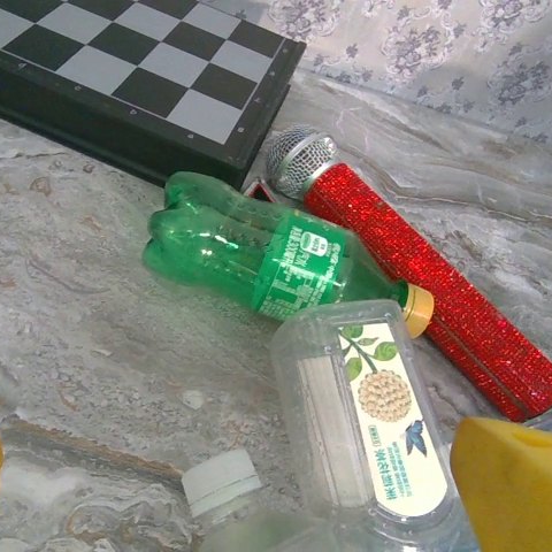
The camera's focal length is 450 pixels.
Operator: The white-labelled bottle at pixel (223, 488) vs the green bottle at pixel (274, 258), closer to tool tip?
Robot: The white-labelled bottle
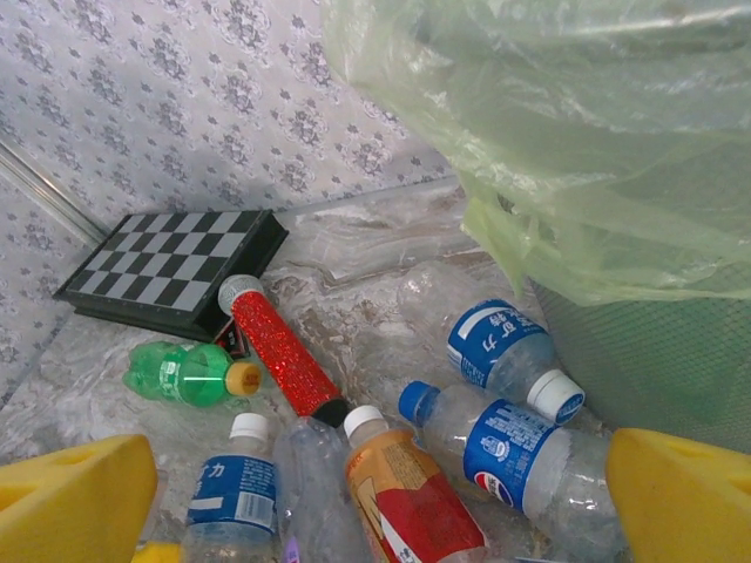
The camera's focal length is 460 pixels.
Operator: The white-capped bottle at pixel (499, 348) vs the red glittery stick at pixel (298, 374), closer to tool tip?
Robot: The white-capped bottle
